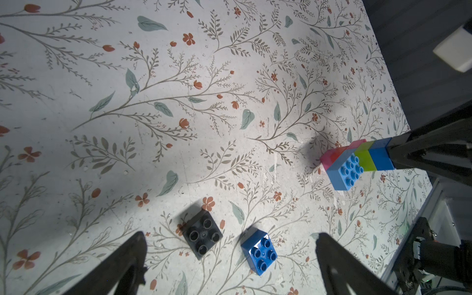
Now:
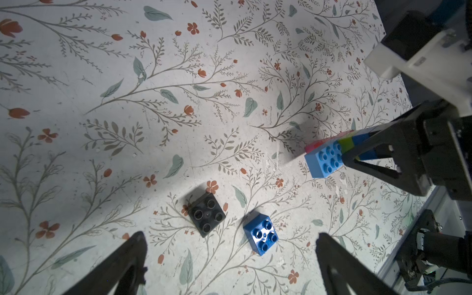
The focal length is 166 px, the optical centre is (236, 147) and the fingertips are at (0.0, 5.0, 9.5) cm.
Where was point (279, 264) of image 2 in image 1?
[278, 282]
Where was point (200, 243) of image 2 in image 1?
[196, 264]
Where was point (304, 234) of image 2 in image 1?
[303, 248]
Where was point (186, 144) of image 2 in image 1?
[181, 160]
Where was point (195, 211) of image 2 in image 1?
[190, 232]
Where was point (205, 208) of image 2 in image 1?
[201, 229]
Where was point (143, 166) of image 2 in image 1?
[135, 184]
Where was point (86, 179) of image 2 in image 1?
[72, 201]
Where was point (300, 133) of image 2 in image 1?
[298, 144]
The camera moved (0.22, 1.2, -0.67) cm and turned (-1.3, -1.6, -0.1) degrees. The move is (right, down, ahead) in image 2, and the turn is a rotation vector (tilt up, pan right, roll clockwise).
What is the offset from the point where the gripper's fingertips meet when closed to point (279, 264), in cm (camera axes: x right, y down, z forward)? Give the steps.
Same point in image 1: (278, 282)
Lens distortion: small
Corrected for the turn = (278, 282) rotated by (1.3, 1.6, 0.1) degrees = (282, 277)
Parallax in y = 277 - 264 = 13 px
Pixels from centre = 277 - 147 = 130 px
Depth = (focal length · move down - pixels from centre · move ahead) / parallax = (166 · 1.2 - 130 · (-0.67)) / 13 = (199.2 - (-87.1)) / 13 = 286.3 / 13 = 22.0 cm
Right of the camera ≈ 5.8 cm
Down from the camera ≈ 14.6 cm
Offset = (right, down, depth) - fingertips = (5.8, 14.6, 22.0) - (0.0, 5.0, 9.5) = (5.8, 9.6, 12.5) cm
Is that point where the fingertips would close? no
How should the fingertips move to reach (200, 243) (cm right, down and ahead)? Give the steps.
Same point in image 1: (196, 264)
Lens distortion: small
Corrected for the turn = (196, 264) rotated by (1.3, 1.6, 0.1) degrees = (201, 258)
Parallax in y = 258 - 243 = 15 px
Pixels from centre = 258 - 147 = 111 px
Depth = (focal length · move down - pixels from centre · move ahead) / parallax = (166 · 1.2 - 111 · (-0.67)) / 15 = (199.2 - (-74.37)) / 15 = 273.57 / 15 = 18.2 cm
Right of the camera ≈ -3.9 cm
Down from the camera ≈ 9.9 cm
Offset = (right, down, depth) - fingertips = (-3.9, 9.9, 18.2) - (0.0, 5.0, 9.5) = (-3.9, 4.9, 8.7) cm
Is that point where the fingertips would close? no
